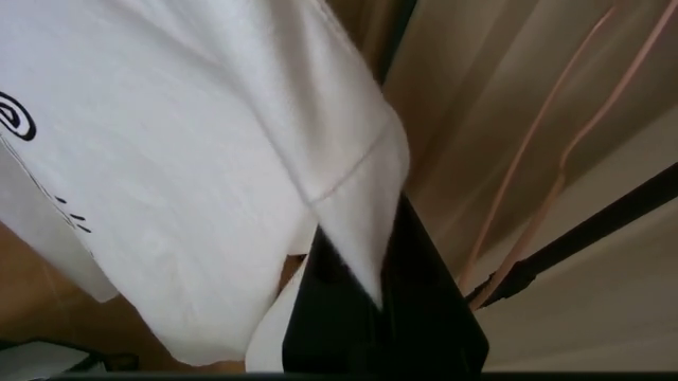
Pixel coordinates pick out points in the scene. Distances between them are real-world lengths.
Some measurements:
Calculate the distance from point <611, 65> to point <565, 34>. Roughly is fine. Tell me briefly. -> Somewhere around 7 centimetres.
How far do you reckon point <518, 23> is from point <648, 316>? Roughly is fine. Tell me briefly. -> Approximately 49 centimetres.
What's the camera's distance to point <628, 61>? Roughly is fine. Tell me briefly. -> Roughly 40 centimetres.
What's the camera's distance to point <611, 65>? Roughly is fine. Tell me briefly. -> 42 centimetres from the camera.
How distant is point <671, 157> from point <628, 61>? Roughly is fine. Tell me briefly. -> My estimate is 13 centimetres.
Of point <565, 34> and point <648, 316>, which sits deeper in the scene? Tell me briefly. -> Point <648, 316> is further.
